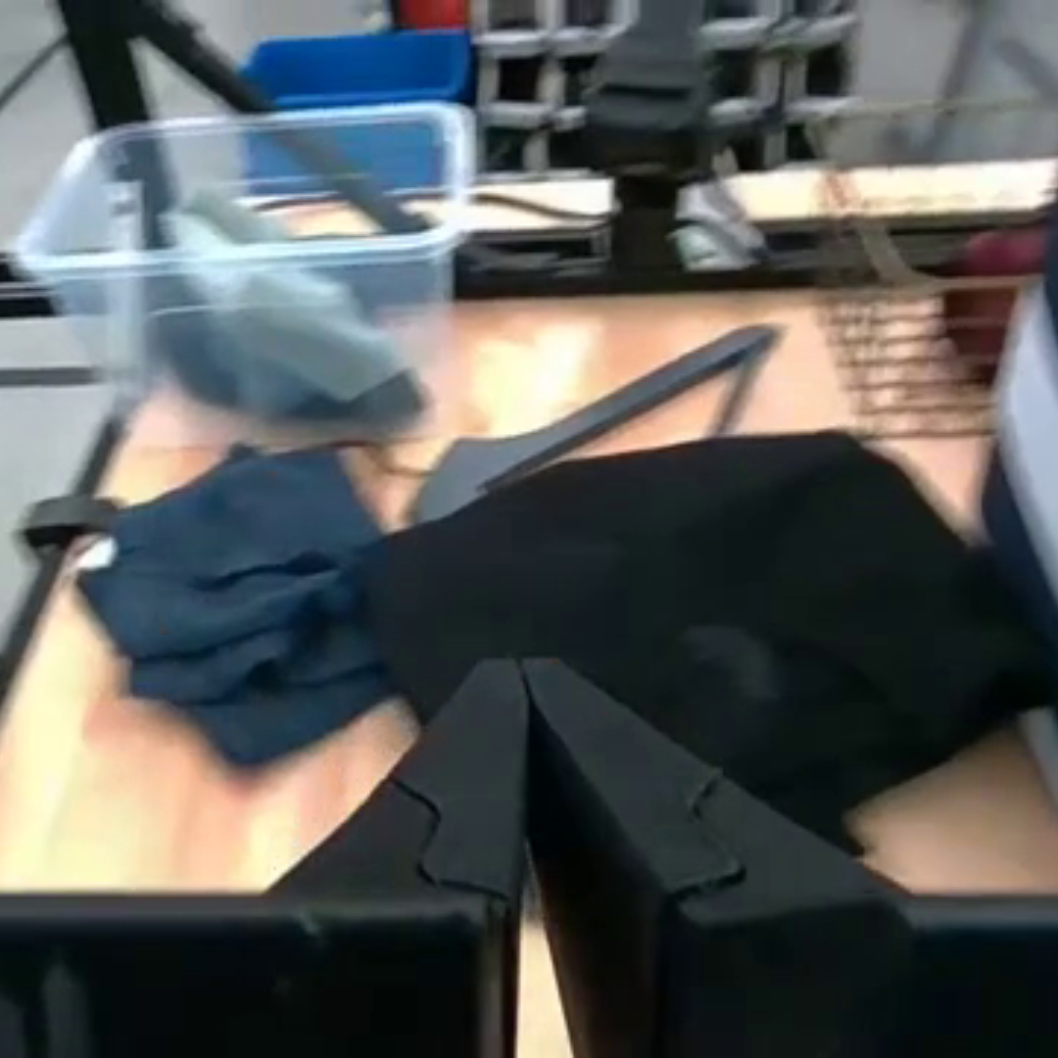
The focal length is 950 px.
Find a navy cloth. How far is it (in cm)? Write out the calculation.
Location: (224, 589)
Edge pixels: (131, 674), (377, 537)
Span in the image = √((377 - 131)² + (674 - 537)²) = 282 px
Physical span ≈ 13.9 cm
Distance from the camera = focal length × physical span / span in the image = 950 × 13.9 / 282 = 46.8 cm
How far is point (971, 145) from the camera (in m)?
2.53
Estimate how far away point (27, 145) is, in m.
3.17
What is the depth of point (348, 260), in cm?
50.5
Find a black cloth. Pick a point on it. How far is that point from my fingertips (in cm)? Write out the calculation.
Where the fingertips would meet: at (514, 697), depth ≈ 10.9 cm
Black cloth: at (733, 571), depth ≈ 44.9 cm
Forward = object depth - fingertip depth = 44.9 - 10.9 = 34.0 cm
Right of the fingertips ≈ 13.7 cm
Down from the fingertips ≈ -0.2 cm
Distance = √(forward² + right² + down²) = √(34.0² + 13.7² + (-0.2)²) = 36.7 cm
